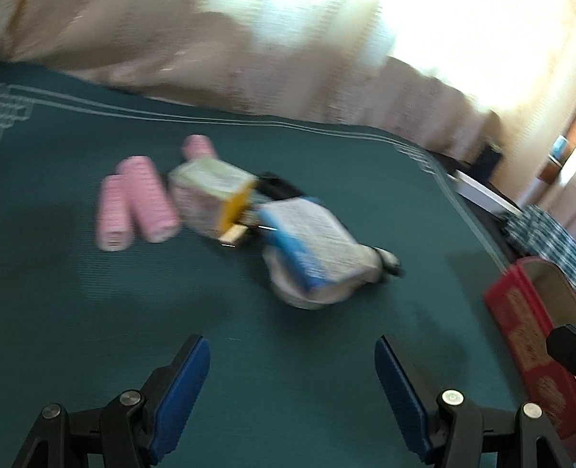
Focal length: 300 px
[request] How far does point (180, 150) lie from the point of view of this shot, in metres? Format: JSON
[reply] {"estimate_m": 0.322}
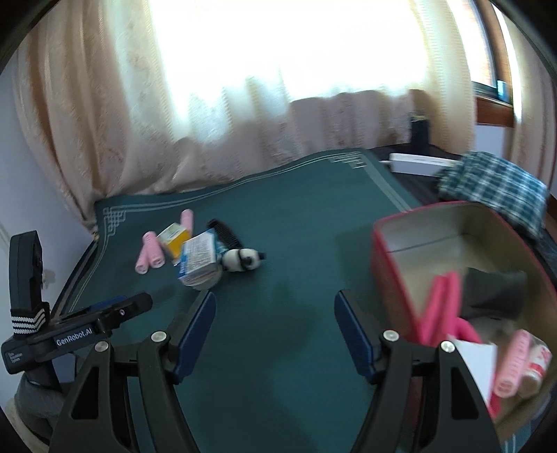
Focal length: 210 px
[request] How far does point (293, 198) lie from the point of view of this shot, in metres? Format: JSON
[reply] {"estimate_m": 0.392}
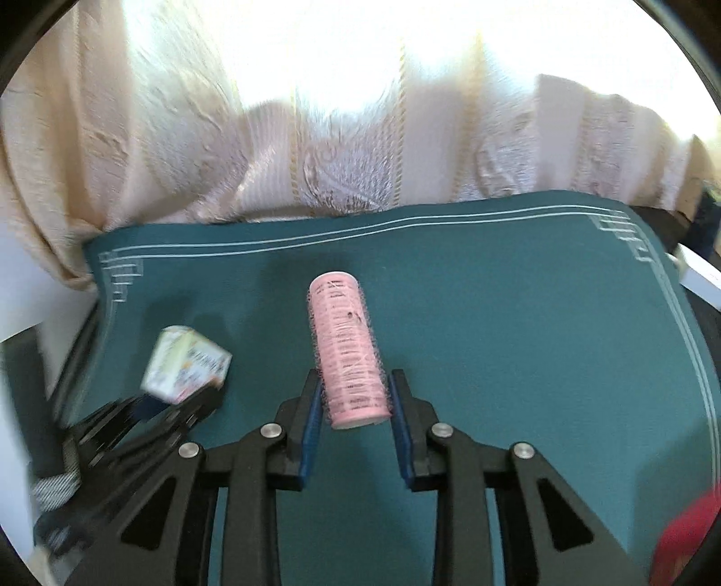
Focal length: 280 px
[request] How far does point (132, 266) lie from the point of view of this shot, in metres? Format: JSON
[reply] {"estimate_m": 0.311}
